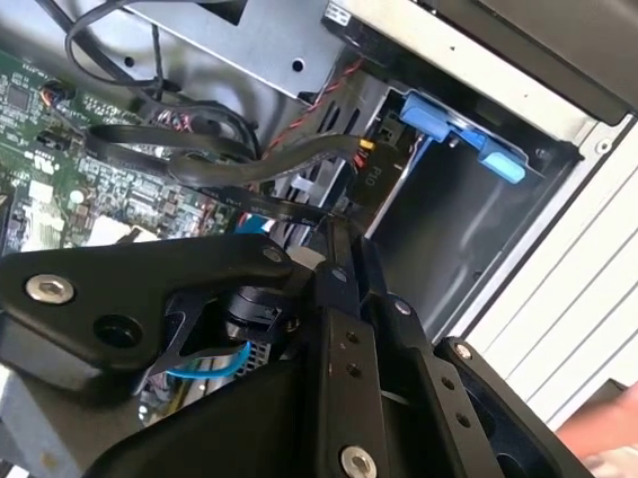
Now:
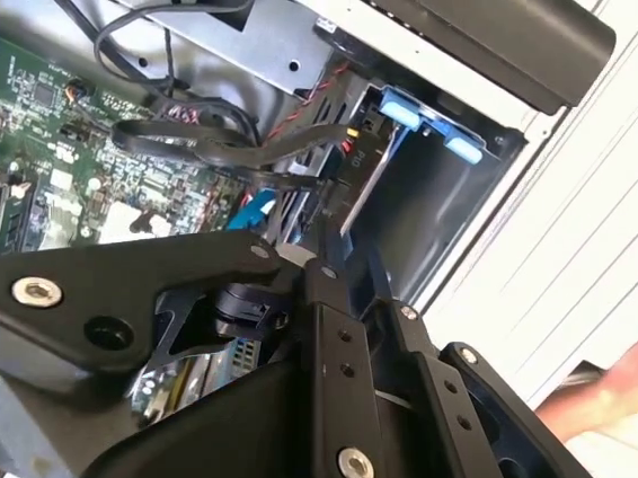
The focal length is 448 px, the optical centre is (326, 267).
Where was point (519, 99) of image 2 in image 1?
[575, 107]
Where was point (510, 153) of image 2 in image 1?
[557, 170]
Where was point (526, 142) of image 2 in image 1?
[581, 158]
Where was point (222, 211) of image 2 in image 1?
[219, 225]
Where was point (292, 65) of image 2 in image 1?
[296, 65]
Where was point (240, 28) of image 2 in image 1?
[235, 21]
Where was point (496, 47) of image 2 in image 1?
[551, 42]
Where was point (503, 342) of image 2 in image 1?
[522, 362]
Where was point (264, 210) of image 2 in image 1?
[265, 228]
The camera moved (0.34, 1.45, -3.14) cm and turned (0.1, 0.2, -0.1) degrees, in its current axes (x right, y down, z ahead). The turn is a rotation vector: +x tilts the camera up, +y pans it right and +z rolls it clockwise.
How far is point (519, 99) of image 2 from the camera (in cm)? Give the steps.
Same point in image 1: (575, 107)
Lens distortion: small
With the camera's turn undone = (575, 107) rotated by (-0.1, -0.2, 0.1) degrees = (573, 109)
Disparity in x = 573 - 519 = 54 px
Pixels from centre = 573 - 326 = 247 px
Depth = (focal length * move right - pixels from centre * move ahead) / disparity = (448 * 0.34 - 247 * (-3.14)) / 54 = (152.32 - (-775.58)) / 54 = 927.9 / 54 = 17.2 cm
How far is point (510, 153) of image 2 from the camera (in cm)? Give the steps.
Same point in image 1: (557, 170)
Lens distortion: small
With the camera's turn undone = (557, 170) rotated by (-0.1, -0.2, 0.1) degrees = (555, 171)
Disparity in x = 555 - 510 = 45 px
Pixels from centre = 555 - 326 = 229 px
Depth = (focal length * move right - pixels from centre * move ahead) / disparity = (448 * 0.34 - 229 * (-3.14)) / 45 = (152.32 - (-719.06)) / 45 = 871.38 / 45 = 19.4 cm
